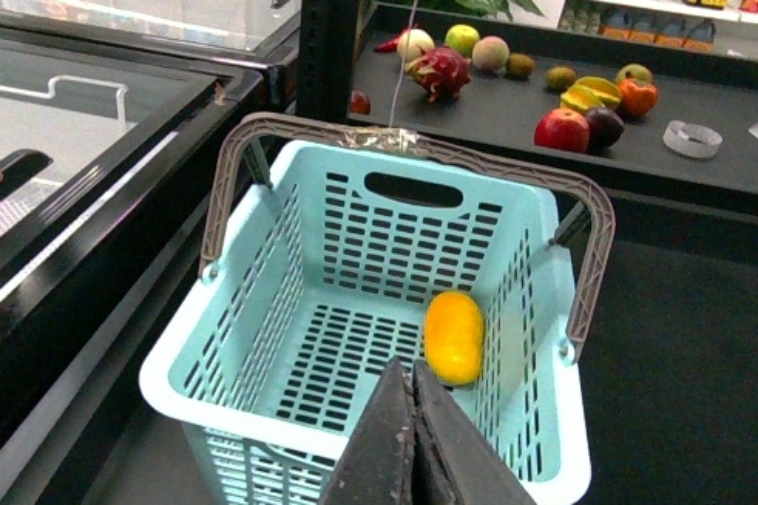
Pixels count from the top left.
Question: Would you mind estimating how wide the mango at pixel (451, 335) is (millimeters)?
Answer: Maybe 63 millimeters.

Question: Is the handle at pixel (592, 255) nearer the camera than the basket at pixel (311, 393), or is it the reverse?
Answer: The handle, it seems.

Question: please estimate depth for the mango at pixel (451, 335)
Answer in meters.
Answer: About 0.647 meters from the camera.

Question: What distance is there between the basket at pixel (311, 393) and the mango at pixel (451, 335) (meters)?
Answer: approx 0.158 meters

